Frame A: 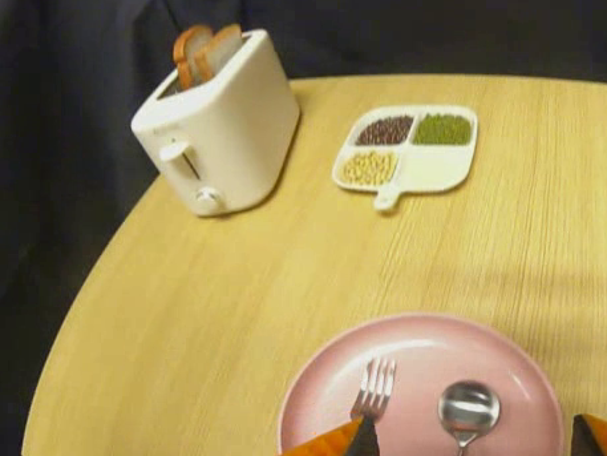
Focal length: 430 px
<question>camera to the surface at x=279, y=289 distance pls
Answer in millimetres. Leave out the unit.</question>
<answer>421</answer>
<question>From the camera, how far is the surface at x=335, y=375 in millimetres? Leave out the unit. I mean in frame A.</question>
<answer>322</answer>
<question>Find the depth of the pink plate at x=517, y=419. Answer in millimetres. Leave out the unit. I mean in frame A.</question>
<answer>245</answer>
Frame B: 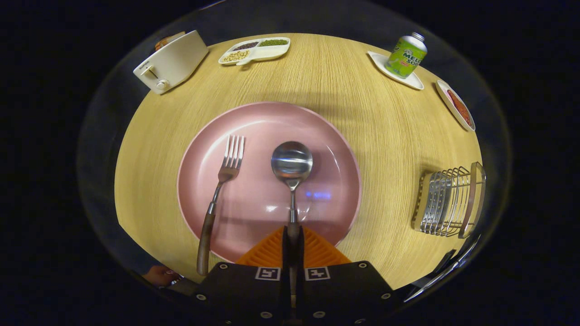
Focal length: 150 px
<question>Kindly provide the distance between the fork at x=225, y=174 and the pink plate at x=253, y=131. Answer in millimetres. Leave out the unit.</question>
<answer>70</answer>
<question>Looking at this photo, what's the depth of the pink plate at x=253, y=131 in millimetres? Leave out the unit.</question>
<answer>176</answer>
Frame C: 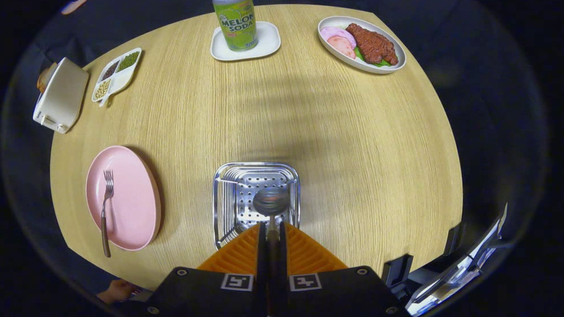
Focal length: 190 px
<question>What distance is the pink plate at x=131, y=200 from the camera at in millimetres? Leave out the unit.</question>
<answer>234</answer>
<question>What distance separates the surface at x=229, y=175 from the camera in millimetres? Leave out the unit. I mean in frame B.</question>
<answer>167</answer>
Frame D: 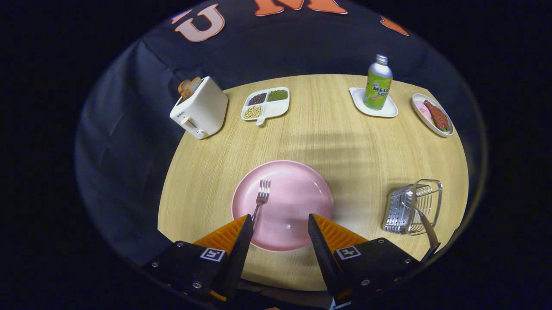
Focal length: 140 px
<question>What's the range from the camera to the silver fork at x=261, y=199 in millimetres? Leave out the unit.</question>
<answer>286</answer>
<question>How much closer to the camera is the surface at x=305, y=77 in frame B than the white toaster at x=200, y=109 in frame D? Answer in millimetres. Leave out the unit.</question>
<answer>127</answer>
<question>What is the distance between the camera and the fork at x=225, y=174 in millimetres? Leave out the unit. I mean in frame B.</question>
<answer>166</answer>
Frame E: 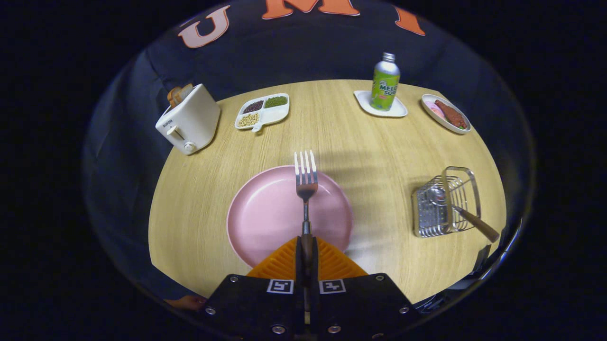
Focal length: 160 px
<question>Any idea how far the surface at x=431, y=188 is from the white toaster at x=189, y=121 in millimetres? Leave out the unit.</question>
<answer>536</answer>
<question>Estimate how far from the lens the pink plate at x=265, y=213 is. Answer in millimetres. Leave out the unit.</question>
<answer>253</answer>
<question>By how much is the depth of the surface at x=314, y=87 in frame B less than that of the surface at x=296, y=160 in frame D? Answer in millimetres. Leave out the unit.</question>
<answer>112</answer>
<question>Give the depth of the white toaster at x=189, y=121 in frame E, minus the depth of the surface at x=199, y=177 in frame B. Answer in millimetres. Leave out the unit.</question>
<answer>115</answer>
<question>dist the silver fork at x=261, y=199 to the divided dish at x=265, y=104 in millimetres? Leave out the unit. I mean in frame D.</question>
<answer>325</answer>
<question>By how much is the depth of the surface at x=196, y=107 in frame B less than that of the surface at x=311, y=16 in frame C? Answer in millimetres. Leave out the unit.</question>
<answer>125</answer>
